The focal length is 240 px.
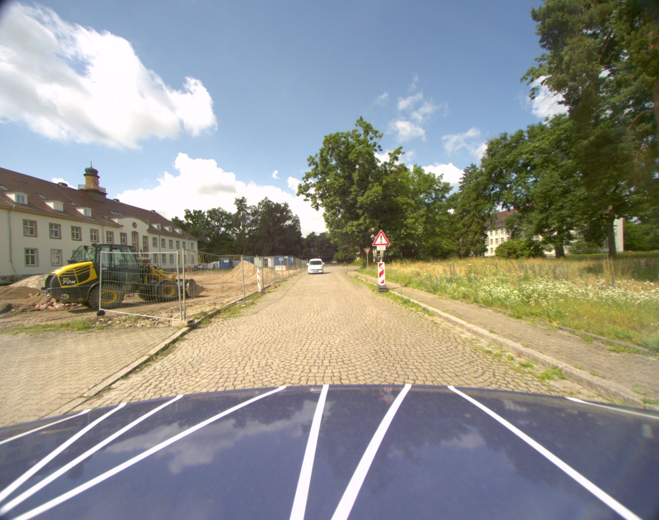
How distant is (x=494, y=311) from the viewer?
21.3 ft

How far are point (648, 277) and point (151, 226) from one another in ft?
239

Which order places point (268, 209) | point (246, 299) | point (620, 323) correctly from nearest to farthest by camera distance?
1. point (620, 323)
2. point (246, 299)
3. point (268, 209)

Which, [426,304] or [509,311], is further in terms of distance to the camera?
[426,304]

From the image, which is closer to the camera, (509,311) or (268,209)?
(509,311)

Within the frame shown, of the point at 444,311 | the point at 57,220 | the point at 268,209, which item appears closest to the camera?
the point at 444,311

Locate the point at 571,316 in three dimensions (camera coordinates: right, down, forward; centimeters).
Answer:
(496, 117, 503)

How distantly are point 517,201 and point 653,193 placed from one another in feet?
129

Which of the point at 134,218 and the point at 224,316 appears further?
the point at 134,218

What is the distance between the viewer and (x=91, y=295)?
8636mm

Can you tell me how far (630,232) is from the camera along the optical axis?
66.0 m

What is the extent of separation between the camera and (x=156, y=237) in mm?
55727

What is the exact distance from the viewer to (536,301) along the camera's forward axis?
666 cm

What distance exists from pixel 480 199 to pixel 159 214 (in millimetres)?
81123

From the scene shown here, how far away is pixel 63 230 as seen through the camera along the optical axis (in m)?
35.6

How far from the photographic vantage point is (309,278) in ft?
75.8

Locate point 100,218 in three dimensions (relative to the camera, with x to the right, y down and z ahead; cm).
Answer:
(-4080, -747, 4291)

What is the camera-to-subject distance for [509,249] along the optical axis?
39020mm

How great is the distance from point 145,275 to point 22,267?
1447 inches

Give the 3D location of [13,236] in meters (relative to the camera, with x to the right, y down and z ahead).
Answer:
(-39.09, -2.91, 29.64)

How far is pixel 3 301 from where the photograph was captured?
17.4 metres

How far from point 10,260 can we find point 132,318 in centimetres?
3901

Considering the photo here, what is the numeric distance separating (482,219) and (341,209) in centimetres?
4495
